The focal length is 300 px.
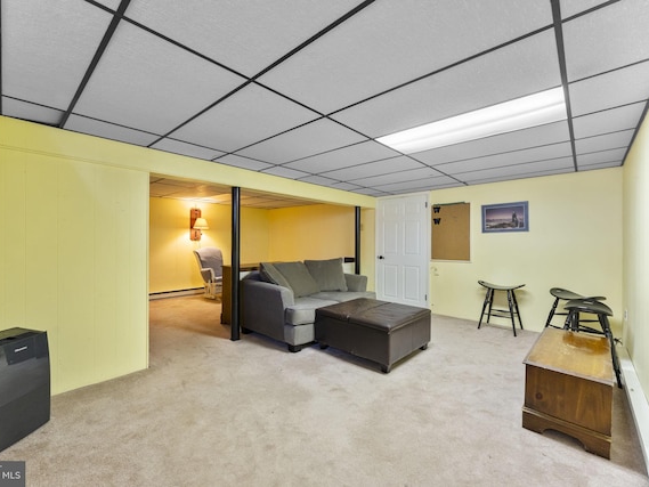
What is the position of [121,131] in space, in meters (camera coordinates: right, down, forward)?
(-1.61, -0.89, 2.30)

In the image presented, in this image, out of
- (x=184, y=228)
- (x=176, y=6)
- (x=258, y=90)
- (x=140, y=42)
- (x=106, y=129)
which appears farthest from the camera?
(x=184, y=228)

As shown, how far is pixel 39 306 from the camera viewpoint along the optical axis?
2129mm

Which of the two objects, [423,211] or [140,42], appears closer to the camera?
[140,42]

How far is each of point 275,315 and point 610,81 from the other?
10.4 feet

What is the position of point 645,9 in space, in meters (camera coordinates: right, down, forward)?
(1.19, -0.87, 1.17)

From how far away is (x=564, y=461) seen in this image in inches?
67.0

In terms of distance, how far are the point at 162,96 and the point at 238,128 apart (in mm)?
605

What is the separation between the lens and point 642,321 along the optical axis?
2.36 meters

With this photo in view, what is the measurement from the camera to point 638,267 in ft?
8.34

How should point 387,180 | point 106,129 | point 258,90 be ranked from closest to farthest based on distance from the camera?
point 258,90 → point 106,129 → point 387,180

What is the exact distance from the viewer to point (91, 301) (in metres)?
2.38

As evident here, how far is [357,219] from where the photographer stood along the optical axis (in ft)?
18.1

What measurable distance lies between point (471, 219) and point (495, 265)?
2.46 feet

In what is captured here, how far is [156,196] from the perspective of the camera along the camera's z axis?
19.4 feet

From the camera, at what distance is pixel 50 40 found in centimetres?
124

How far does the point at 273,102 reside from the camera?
6.13 ft

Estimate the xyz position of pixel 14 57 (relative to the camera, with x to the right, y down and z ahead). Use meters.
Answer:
(-1.47, -0.88, 1.35)

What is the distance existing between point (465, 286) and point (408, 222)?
1374 mm

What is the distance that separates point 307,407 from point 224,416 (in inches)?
22.6

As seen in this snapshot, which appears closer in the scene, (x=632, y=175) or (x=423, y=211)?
(x=632, y=175)

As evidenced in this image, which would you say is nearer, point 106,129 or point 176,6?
point 176,6

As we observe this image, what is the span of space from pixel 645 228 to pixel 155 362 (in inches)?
166
